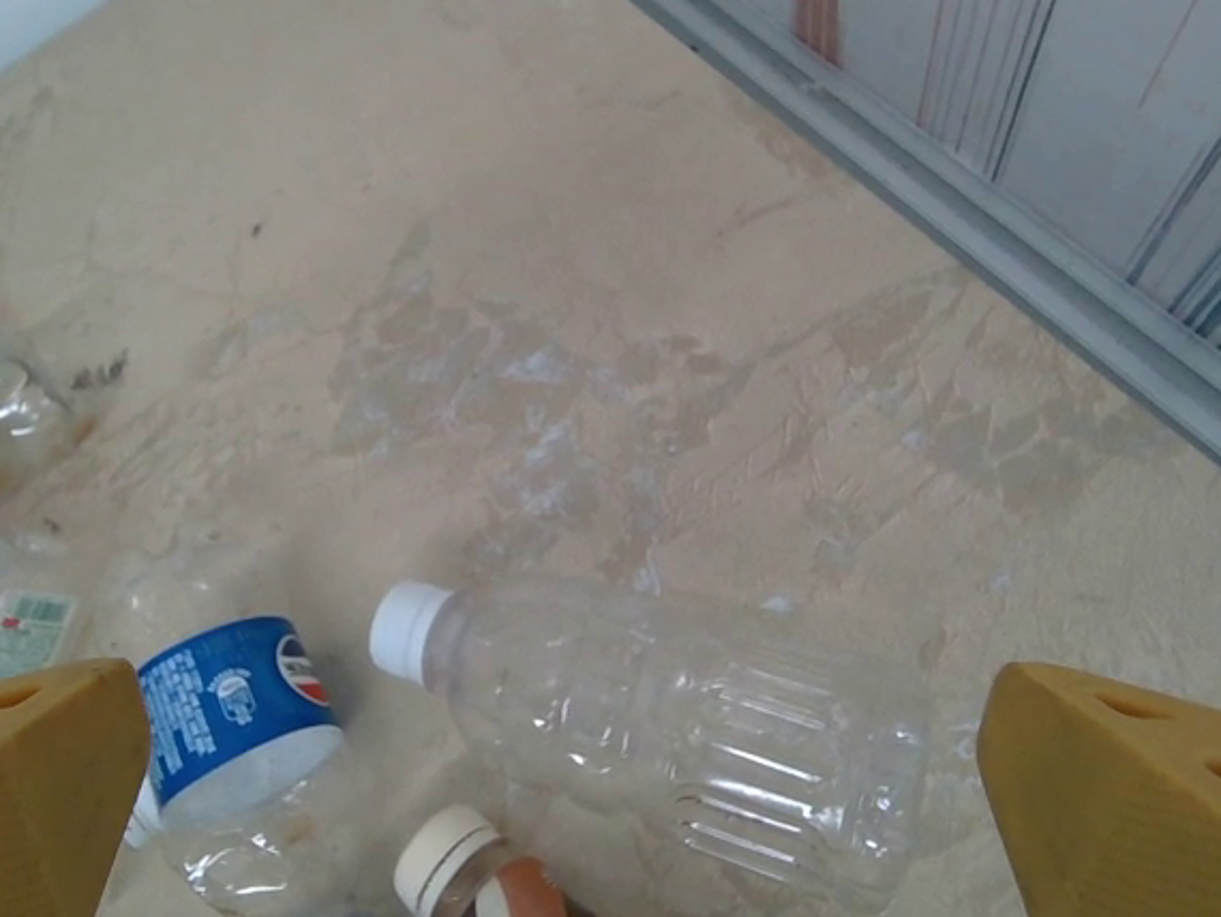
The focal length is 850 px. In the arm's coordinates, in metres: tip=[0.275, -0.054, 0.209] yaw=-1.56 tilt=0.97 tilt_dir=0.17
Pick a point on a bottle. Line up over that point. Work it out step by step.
Bottle: pixel (763, 750)
Where the gripper would land: (692, 777)
Offset right in the image ≈ 0.018 m
Offset up in the image ≈ 0.007 m
Image right, in the arm's axes = (cos(yaw), sin(yaw)) = (cos(-1.56), sin(-1.56)) = (0.011, -1.000)
Image up, in the arm's axes = (-sin(yaw), cos(yaw)) = (1.000, 0.011)
Move = offset right × image right + offset up × image up = 0.018 × (0.011, -1.000) + 0.007 × (1.000, 0.011) = (0.007, -0.018) m
Goal = tip + move = (0.275, -0.054) + (0.007, -0.018) = (0.282, -0.072) m
Length of the move = √(0.007² + (-0.018)²) = 0.019 m
Lined up already (within 0.02 m)? 0.019 < 0.02, so yes
